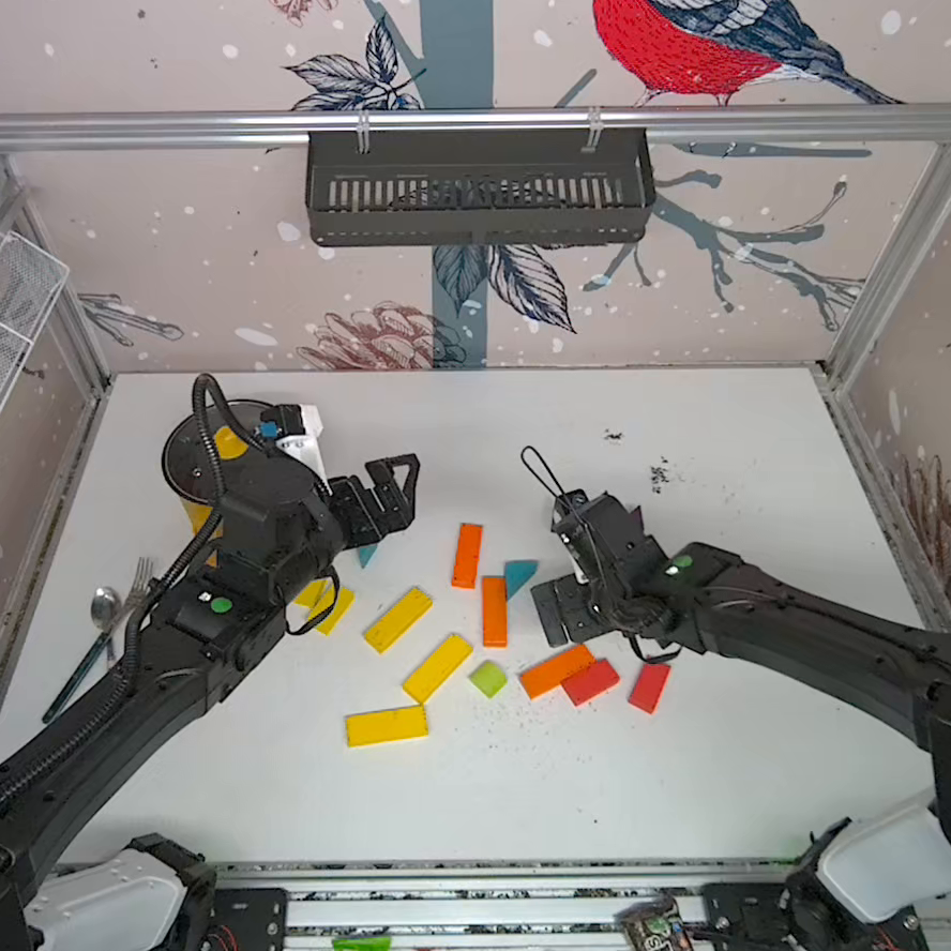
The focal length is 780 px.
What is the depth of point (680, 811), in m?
0.831
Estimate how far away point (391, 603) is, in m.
0.975
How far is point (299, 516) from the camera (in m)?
0.592
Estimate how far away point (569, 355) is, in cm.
124.9
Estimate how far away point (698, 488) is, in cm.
108.7
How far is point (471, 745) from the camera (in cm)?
86.8
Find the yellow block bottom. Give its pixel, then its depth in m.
(402, 723), 0.872 m
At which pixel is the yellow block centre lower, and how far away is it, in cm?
(452, 650), 93.4 cm
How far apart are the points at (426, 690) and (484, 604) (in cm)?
12.8
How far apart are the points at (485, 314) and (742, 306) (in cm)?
39.3
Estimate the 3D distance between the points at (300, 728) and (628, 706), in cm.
37.5
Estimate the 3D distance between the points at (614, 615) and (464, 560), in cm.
32.3
